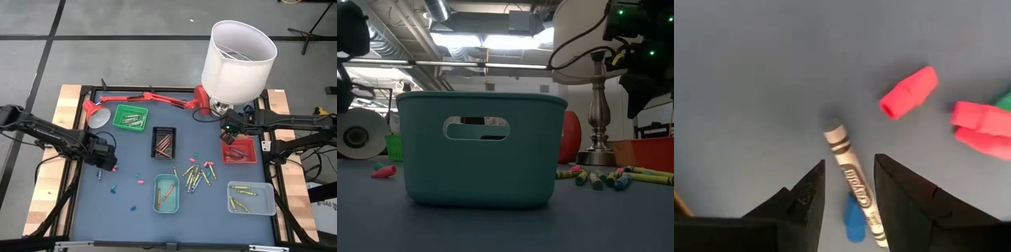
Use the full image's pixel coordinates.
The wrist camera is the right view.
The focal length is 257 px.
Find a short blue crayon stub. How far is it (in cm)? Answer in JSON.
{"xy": [855, 218], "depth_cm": 12.8}
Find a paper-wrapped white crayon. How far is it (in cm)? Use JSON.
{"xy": [854, 179], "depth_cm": 11.9}
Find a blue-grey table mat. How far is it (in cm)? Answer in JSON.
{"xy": [723, 70], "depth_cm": 10.3}
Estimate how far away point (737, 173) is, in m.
0.126
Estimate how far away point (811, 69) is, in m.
0.104
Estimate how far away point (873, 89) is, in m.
0.108
